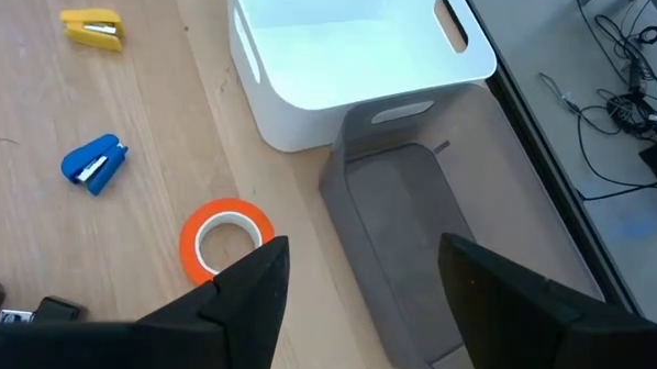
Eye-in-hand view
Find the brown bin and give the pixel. (416,235)
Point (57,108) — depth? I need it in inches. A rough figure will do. About 10 inches.
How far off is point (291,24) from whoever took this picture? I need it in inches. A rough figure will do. About 13 inches.
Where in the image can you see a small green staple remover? This photo doesn't show any small green staple remover.
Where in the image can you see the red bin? I don't see a red bin.
